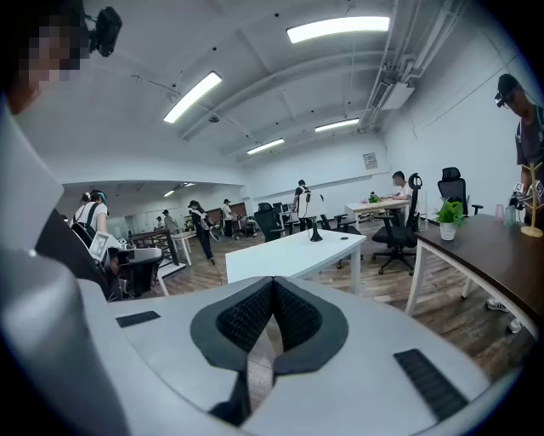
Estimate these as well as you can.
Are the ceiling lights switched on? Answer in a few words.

Yes, they are on.

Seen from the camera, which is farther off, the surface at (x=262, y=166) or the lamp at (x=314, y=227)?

the surface at (x=262, y=166)

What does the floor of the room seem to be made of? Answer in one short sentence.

The floor seems to be made of wood or wood-look planks.

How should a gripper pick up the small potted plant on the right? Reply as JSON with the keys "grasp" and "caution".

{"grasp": "Hold the white pot around its sides", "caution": "Keep it upright and avoid crushing the leaves"}

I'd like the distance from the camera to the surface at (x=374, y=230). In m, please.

It's roughly 2.75 m from the lens.

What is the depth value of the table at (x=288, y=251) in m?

It's 0.88 m away.

